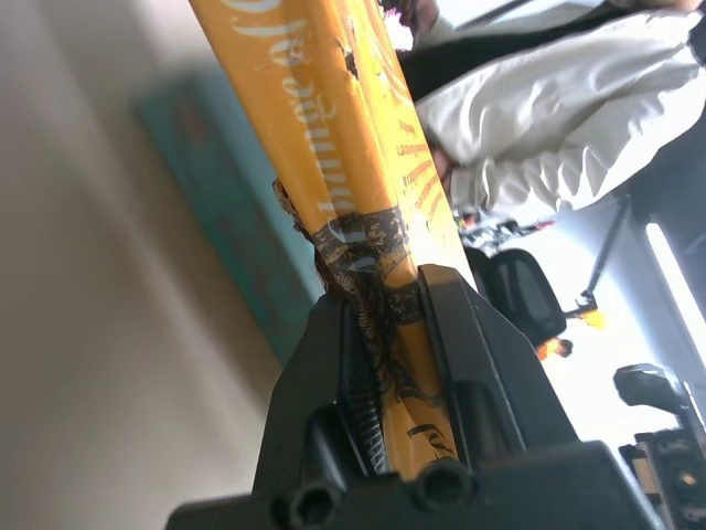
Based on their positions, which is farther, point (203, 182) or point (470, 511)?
point (203, 182)

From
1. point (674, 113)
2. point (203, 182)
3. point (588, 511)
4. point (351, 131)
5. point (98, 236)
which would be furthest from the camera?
point (674, 113)

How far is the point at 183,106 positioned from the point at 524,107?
0.828 m

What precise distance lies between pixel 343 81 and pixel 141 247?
12.3 centimetres

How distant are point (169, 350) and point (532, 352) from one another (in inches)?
5.56

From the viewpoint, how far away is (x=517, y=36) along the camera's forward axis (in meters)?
0.865

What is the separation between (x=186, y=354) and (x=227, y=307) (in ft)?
0.142

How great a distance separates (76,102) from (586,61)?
95.1 cm

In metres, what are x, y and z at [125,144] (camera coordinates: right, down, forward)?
(-0.083, -0.045, 0.156)

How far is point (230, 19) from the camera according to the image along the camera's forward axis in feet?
0.200

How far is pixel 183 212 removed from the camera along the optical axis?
188mm

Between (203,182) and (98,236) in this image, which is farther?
(203,182)

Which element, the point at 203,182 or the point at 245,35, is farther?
the point at 203,182

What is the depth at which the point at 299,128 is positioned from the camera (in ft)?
0.217

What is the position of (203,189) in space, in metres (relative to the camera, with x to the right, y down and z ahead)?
(-0.069, -0.036, 0.198)

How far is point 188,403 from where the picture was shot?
174 mm

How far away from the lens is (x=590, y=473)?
48 millimetres

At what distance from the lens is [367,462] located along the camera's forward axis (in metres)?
0.072

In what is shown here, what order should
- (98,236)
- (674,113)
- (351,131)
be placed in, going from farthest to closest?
(674,113) → (98,236) → (351,131)

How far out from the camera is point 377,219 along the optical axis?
0.234 feet

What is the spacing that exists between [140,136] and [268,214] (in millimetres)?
62

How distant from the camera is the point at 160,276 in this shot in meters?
0.167

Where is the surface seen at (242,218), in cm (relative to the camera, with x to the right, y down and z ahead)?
(-5.2, -2.3, 20.3)
